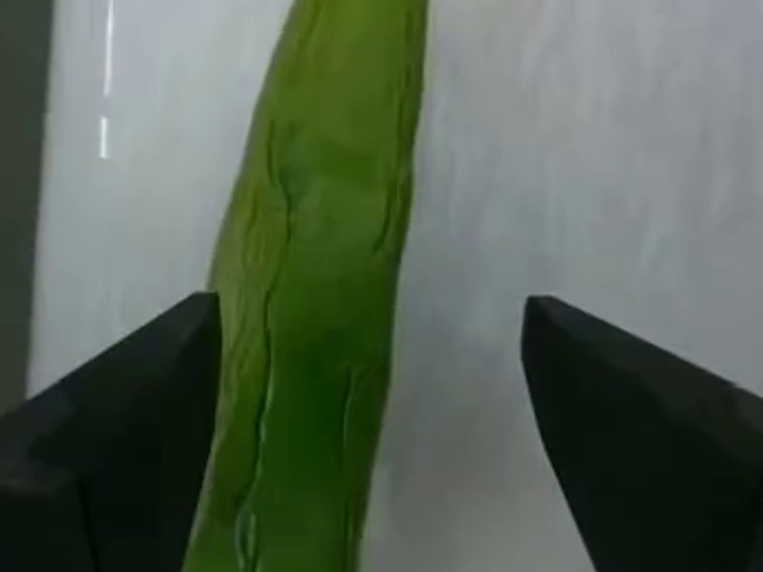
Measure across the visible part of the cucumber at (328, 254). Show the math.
Actual size ≈ 3.2 cm
Edges: (218, 241), (399, 263)
Size in pixels = √((399 − 218)² + (263 − 241)²) = 182 px
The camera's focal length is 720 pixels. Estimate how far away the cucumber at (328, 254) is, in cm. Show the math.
Depth = focal length × actual size / size in pixels = 720 × 3.2 / 182 = 12.7 cm
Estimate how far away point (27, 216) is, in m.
0.155
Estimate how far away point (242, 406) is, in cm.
11.6
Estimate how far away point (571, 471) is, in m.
0.091
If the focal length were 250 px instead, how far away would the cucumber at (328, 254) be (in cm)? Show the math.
Depth = focal length × actual size / size in pixels = 250 × 3.2 / 182 = 4.4 cm
